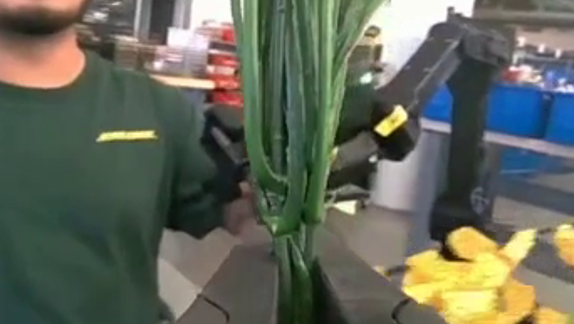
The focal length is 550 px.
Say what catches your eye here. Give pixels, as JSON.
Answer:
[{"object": "flower stems", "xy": [299, 56]}]

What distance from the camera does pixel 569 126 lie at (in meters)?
2.266

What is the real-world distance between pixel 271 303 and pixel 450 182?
822 millimetres

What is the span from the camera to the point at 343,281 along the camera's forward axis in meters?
0.081

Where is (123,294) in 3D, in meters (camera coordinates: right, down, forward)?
(-0.207, 0.167, 0.670)

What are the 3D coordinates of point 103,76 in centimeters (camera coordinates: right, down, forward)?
(-23.7, -11.0, 68.1)

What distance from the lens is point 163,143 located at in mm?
702

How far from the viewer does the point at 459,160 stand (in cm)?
84.1

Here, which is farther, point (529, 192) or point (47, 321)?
point (529, 192)

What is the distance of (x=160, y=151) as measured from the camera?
0.699 metres

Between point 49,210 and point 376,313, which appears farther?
point 49,210

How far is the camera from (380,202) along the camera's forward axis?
4.649 m

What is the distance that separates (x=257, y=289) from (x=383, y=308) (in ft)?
0.056

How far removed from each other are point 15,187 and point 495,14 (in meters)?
4.843

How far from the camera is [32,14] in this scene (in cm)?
57.9

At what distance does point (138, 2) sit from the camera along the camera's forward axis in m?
4.551

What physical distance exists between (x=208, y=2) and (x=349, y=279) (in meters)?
5.098

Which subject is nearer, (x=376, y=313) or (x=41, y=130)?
(x=376, y=313)
